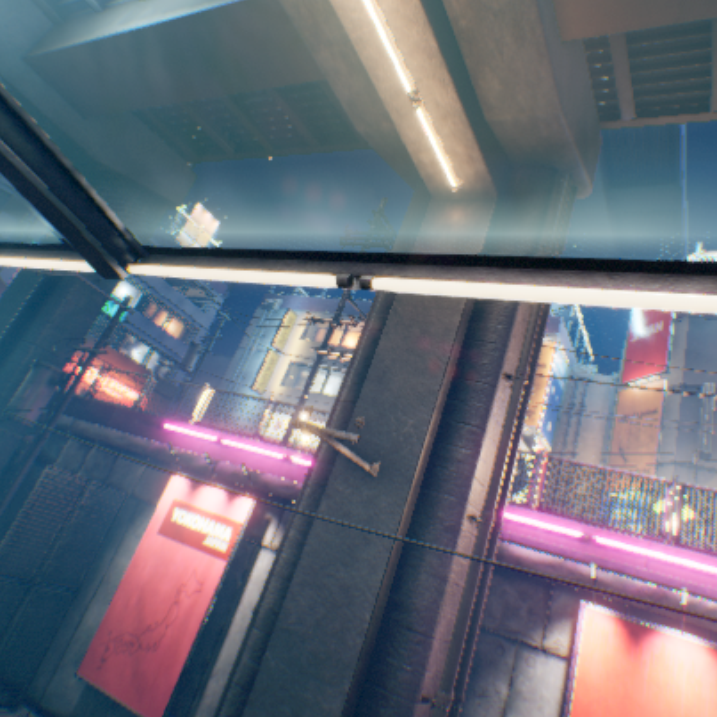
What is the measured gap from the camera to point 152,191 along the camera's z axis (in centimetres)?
1898

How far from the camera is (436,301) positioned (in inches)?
424

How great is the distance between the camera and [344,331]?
33545mm

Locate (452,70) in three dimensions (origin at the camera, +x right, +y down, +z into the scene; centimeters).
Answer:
(159, -486, 899)

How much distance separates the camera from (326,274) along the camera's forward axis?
3637 millimetres

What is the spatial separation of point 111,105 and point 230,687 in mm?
14478

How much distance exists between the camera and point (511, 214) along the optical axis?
37.1 feet

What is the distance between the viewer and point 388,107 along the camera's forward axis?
10.1m

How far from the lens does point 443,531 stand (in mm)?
9243

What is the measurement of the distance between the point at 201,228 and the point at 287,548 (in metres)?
40.6

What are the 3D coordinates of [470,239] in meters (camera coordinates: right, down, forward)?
(2.27, -2.42, 11.08)

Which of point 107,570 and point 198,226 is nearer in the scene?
point 107,570

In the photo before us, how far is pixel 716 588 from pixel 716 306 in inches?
358

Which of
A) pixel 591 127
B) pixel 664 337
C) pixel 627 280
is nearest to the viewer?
pixel 627 280

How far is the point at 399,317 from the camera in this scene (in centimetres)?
1101

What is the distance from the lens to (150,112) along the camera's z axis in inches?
694

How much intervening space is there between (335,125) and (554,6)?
8.32 m

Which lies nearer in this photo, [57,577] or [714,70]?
[714,70]

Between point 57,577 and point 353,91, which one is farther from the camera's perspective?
point 57,577

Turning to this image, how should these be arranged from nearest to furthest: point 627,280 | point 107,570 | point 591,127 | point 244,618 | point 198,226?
1. point 627,280
2. point 591,127
3. point 244,618
4. point 107,570
5. point 198,226

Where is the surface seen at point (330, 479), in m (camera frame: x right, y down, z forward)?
(-0.45, 2.01, 10.11)

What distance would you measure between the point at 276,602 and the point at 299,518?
4.37 feet

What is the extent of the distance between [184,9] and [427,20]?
260 inches
